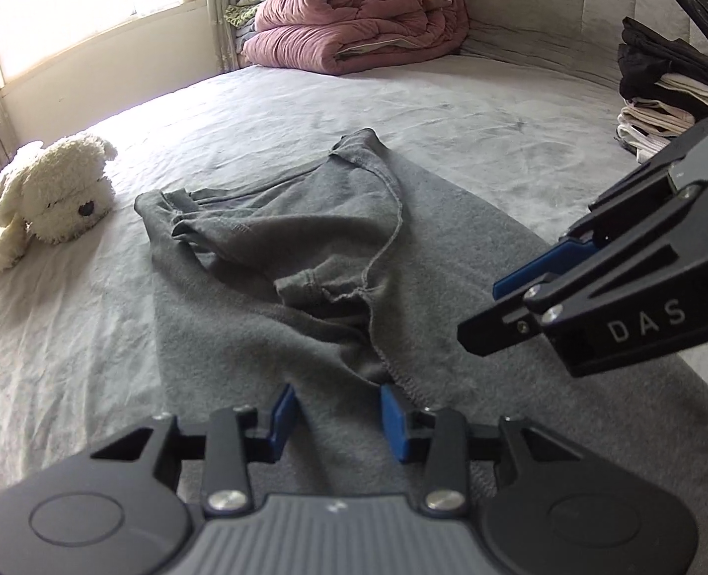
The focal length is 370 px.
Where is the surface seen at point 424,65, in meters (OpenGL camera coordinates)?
(0.183, 0.563, -0.810)

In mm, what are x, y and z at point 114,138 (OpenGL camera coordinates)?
(-576, 373, -715)

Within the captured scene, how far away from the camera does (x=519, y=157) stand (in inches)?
14.09

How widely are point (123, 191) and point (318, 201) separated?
0.312 m

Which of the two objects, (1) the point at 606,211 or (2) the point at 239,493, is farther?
(1) the point at 606,211

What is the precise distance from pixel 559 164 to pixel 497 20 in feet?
2.656

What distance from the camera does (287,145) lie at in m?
0.431

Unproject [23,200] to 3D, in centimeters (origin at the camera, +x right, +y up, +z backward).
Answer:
(-37.2, 10.6, -28.8)

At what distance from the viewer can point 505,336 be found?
0.126 metres

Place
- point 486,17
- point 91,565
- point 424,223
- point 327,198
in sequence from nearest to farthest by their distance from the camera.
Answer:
point 91,565
point 424,223
point 327,198
point 486,17

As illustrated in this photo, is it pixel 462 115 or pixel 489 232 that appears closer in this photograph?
pixel 489 232

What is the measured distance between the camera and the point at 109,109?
176.1cm

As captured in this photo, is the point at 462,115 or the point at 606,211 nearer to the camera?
the point at 606,211

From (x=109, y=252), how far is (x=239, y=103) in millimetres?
553

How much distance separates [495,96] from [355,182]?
16.61 inches

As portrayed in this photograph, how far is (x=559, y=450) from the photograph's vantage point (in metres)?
0.075

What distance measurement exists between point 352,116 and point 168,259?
375 mm

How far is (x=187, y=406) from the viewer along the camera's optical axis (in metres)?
0.158

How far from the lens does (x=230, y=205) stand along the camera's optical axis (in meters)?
0.322

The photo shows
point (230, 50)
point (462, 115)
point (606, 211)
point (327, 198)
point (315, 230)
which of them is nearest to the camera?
point (606, 211)

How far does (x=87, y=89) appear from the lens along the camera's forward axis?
161.6cm

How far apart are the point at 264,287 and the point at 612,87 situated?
89.1cm

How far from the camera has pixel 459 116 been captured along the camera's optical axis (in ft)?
1.546
